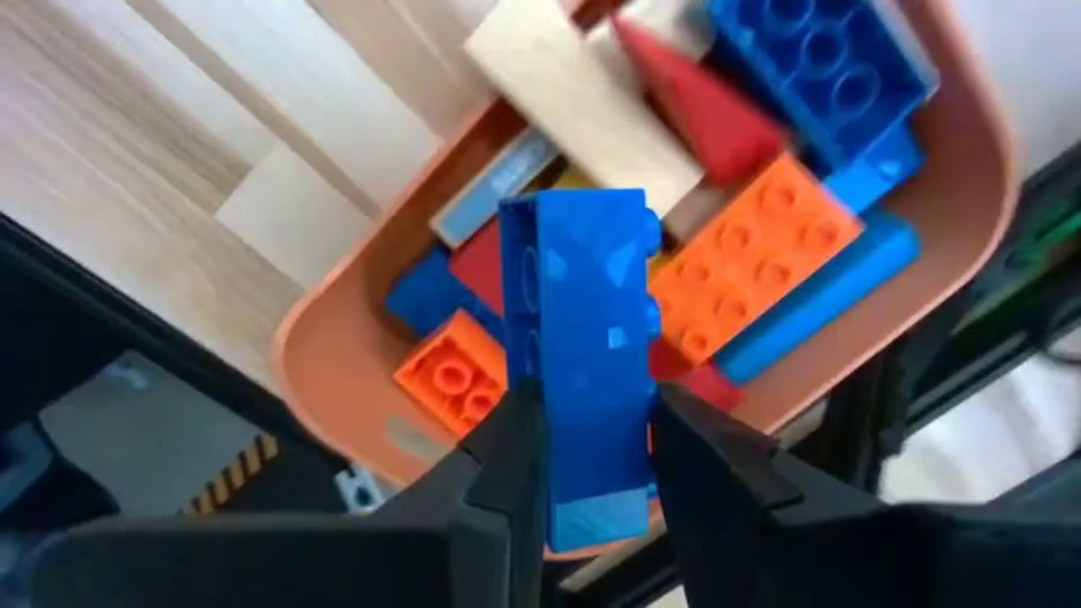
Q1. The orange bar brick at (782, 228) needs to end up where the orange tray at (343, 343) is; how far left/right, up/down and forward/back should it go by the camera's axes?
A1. left: 5.6 inches; down: 1.4 inches; forward: 1.1 inches

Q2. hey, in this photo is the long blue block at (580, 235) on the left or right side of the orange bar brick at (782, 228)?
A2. left

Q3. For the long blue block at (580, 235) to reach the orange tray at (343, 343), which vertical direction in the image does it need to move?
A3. down

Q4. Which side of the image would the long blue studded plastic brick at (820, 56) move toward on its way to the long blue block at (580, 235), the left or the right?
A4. left

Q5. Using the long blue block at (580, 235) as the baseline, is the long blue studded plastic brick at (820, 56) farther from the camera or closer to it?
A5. farther

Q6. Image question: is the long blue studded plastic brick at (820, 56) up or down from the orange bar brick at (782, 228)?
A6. up

